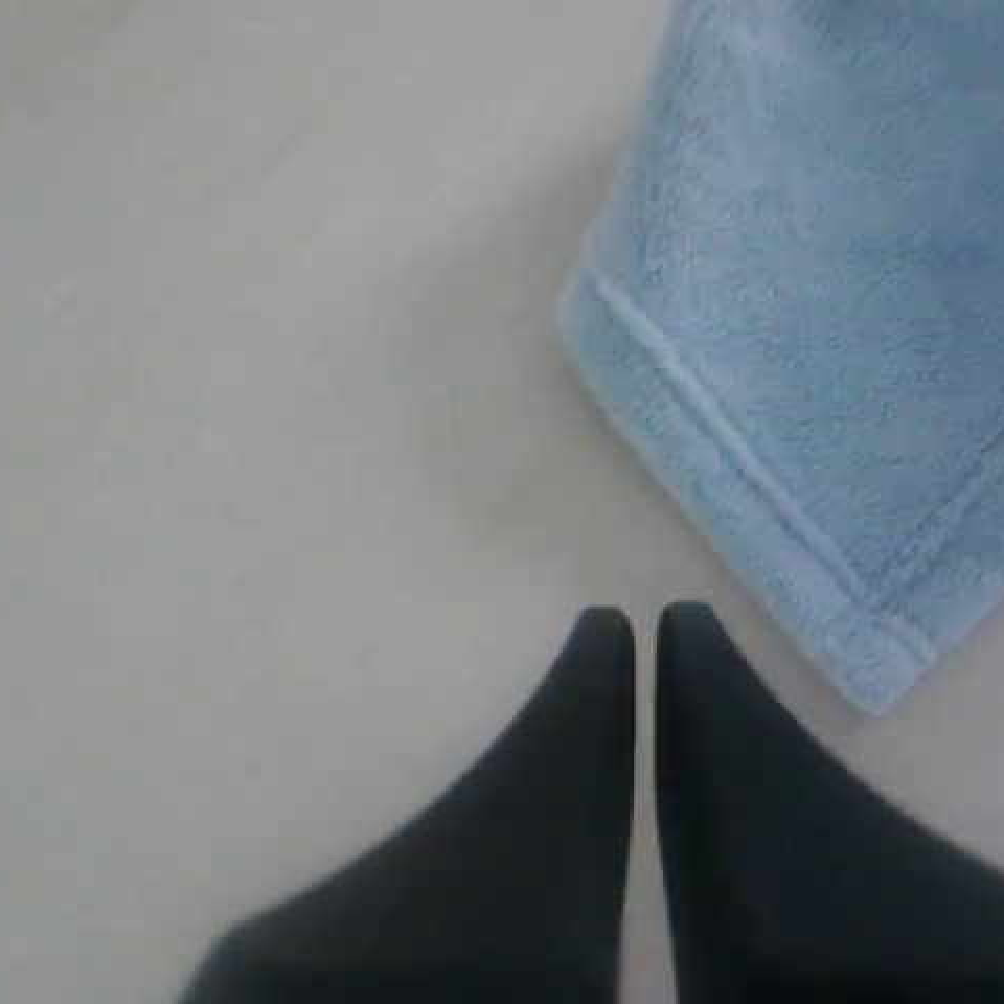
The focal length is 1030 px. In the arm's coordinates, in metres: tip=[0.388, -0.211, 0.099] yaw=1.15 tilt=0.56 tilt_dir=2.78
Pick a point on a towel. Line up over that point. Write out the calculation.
Towel: at (927, 256)
Where the gripper would land: (670, 700)
Error right in the image ≈ 0.061 m
Error up in the image ≈ 0.102 m
Image right, in the arm's axes = (cos(yaw), sin(yaw)) = (cos(1.15), sin(1.15)) = (0.408, 0.913)
Image up, in the arm's axes = (-sin(yaw), cos(yaw)) = (-0.913, 0.408)
Move = error right × image right + error up × image up = 0.061 × (0.408, 0.913) + 0.102 × (-0.913, 0.408) = (-0.068, 0.097) m
Target = tip + move = (0.388, -0.211) + (-0.068, 0.097) = (0.320, -0.114) m
Distance to move = √((-0.068)² + 0.097²) = 0.118 m
Lined up already (within 0.02 m)? 0.118 ≥ 0.02, so no
